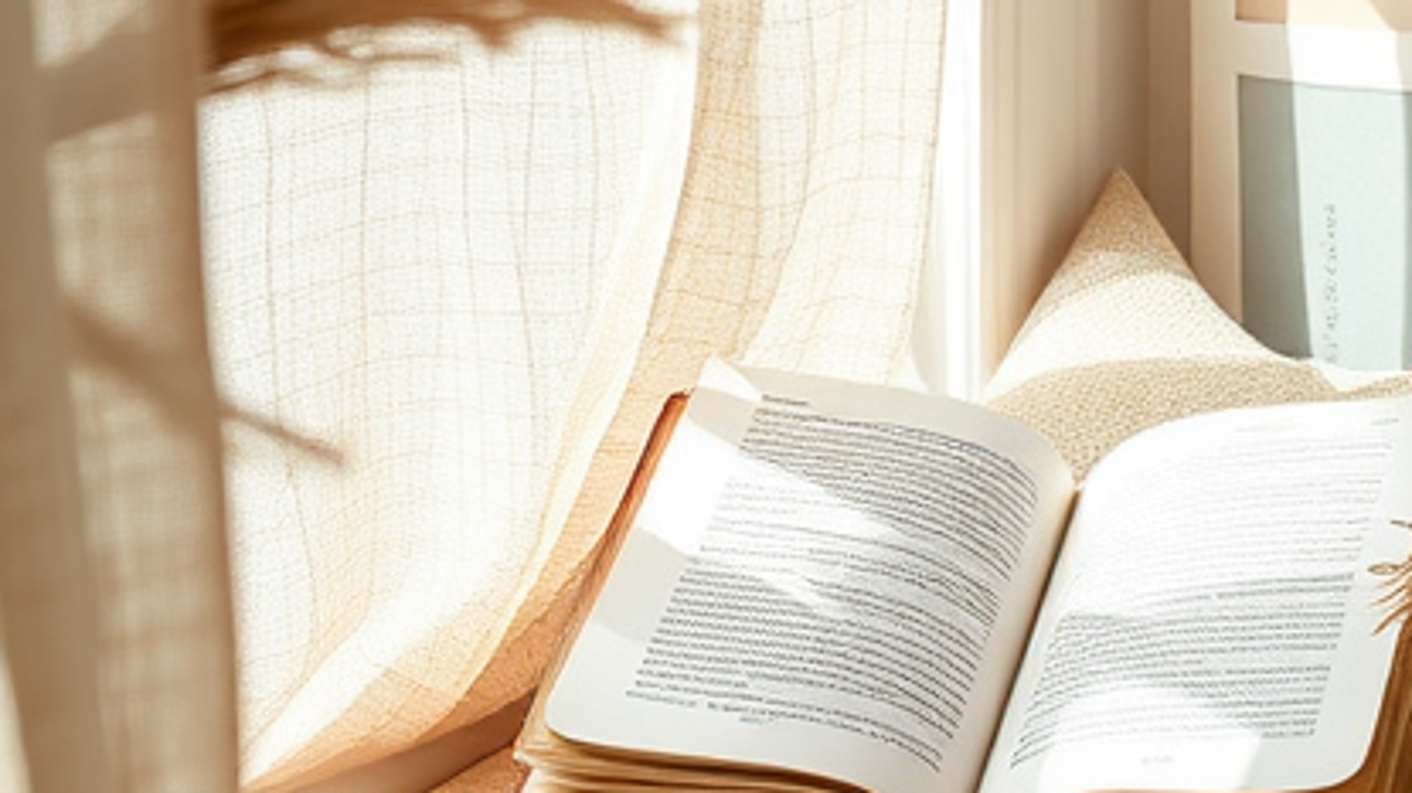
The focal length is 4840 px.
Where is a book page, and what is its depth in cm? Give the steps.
Pixel: (825, 590)
Endpoints: (546, 706), (1070, 484)
Apparent size = sqrt((1070 - 546)^2 + (706 - 484)^2) = 569 px
Real size: about 18.4 cm
Distance = focal length * real size / apparent size = 4840 * 18.4 / 569 = 156.5 cm
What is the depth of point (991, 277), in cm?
194.2
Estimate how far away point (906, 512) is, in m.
1.592
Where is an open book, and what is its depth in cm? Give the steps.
Pixel: (1002, 644)
Endpoints: (556, 672), (1400, 631)
Apparent size = sqrt((1400 - 556)^2 + (672 - 631)^2) = 845 px
Real size: about 26.8 cm
Distance = focal length * real size / apparent size = 4840 * 26.8 / 845 = 153.5 cm
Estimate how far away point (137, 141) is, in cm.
98.5
